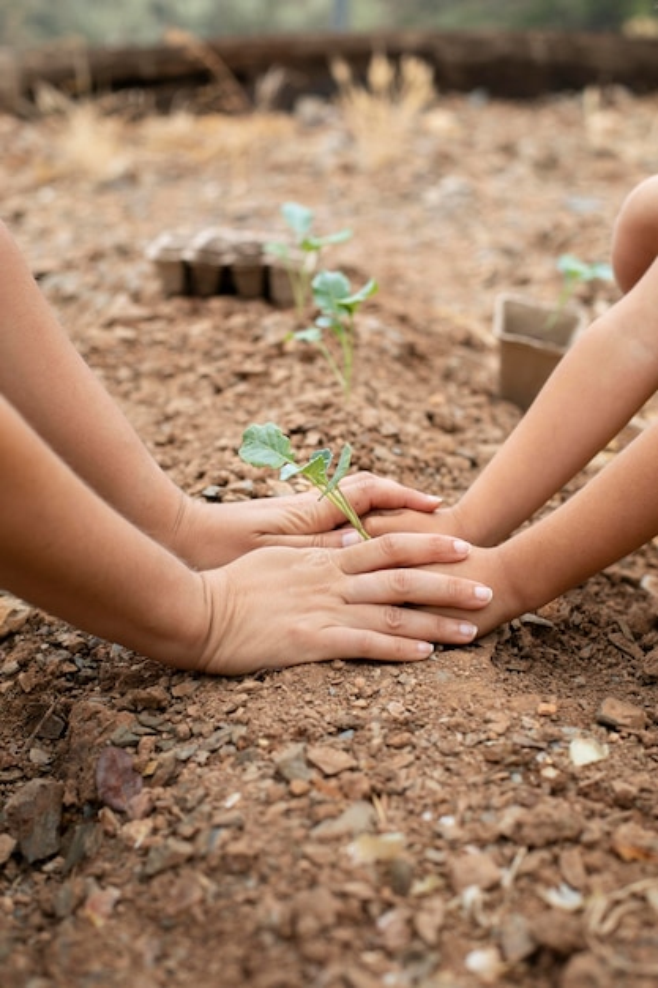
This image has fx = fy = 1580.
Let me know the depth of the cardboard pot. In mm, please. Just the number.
1143
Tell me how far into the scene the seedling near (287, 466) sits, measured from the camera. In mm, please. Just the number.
893
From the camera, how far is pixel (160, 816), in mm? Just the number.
770
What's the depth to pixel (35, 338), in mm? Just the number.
874
